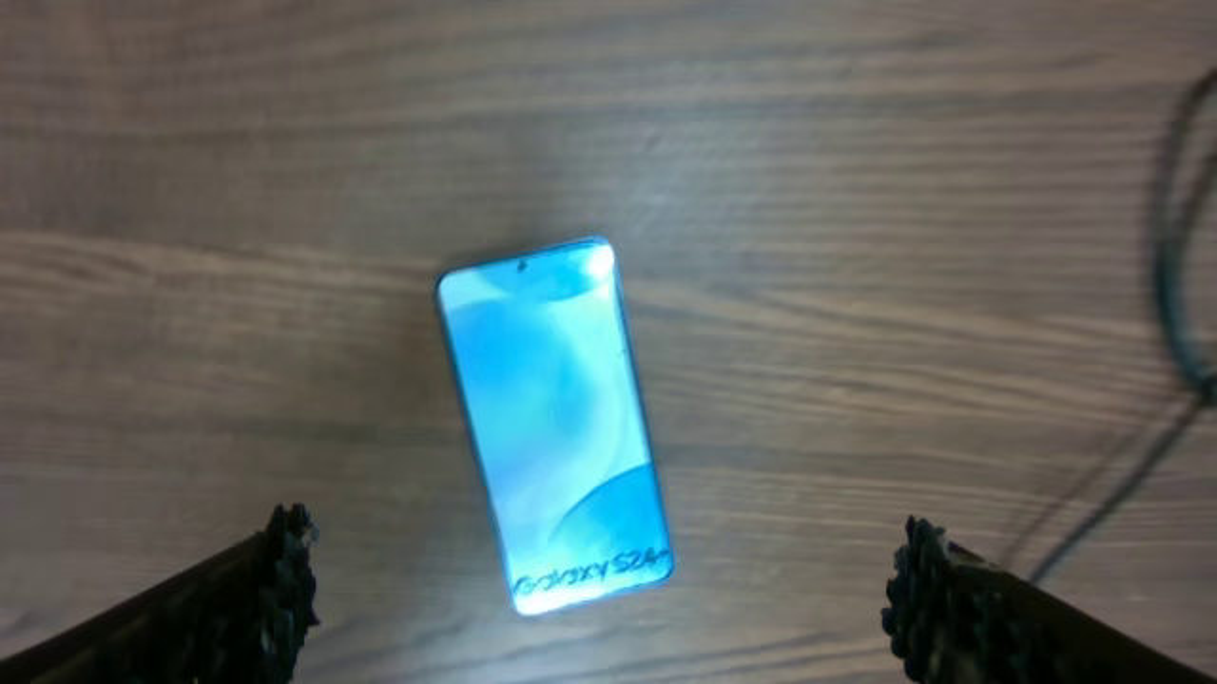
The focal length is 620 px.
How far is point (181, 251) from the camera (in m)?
0.252
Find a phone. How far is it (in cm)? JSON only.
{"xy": [529, 304], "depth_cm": 25.7}
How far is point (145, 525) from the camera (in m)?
0.265
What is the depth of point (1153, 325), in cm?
29.8
